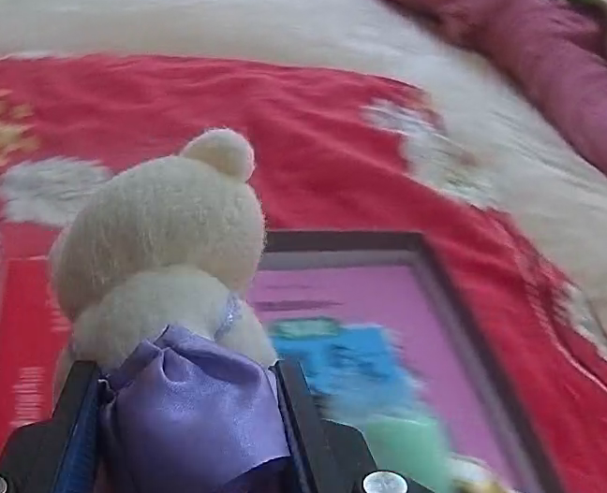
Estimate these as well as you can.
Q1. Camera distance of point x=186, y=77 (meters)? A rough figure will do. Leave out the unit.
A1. 0.66

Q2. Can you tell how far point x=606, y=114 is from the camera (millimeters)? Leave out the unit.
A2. 734

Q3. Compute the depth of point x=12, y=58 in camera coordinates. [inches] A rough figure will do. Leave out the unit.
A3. 25

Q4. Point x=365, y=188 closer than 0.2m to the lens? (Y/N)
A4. N.

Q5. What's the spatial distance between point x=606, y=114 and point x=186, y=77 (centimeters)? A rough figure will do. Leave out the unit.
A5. 58

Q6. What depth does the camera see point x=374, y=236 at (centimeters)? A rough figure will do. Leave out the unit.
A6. 45

